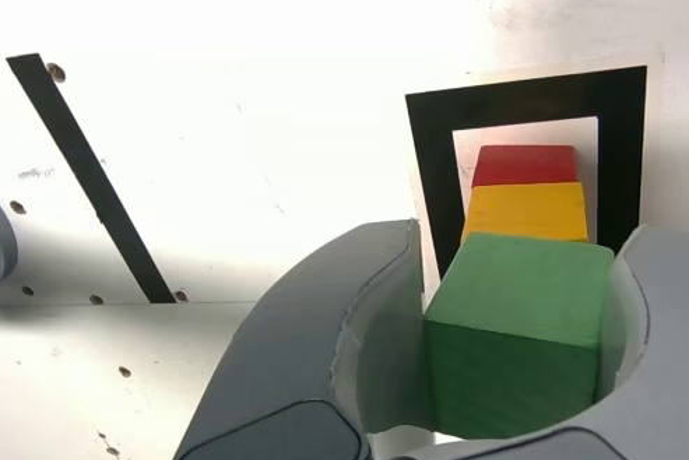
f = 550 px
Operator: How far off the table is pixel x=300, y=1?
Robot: 0.0 inches
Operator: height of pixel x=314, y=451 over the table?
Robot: 7.5 inches
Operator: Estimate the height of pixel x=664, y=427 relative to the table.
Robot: 7.3 inches
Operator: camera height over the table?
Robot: 9.0 inches
